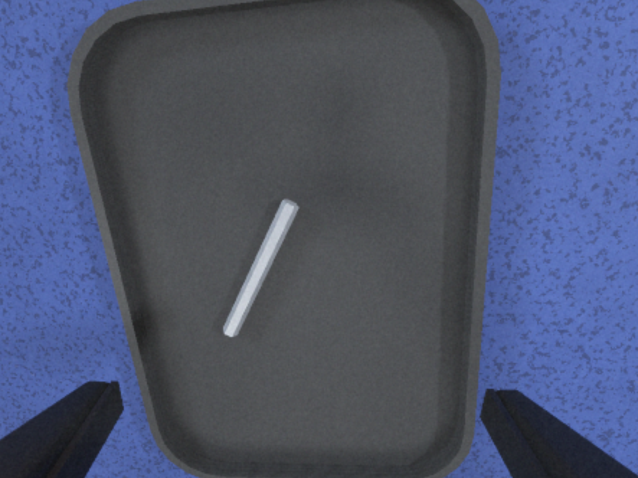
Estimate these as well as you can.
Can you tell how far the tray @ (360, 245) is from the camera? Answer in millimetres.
approx. 175 mm
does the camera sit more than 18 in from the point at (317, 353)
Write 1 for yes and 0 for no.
0
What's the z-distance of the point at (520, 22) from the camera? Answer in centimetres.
approx. 14.6 cm
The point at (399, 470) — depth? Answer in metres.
approx. 0.214 m
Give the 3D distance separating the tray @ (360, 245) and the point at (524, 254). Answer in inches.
approx. 2.9 in
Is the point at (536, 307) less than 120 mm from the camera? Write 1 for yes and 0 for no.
0
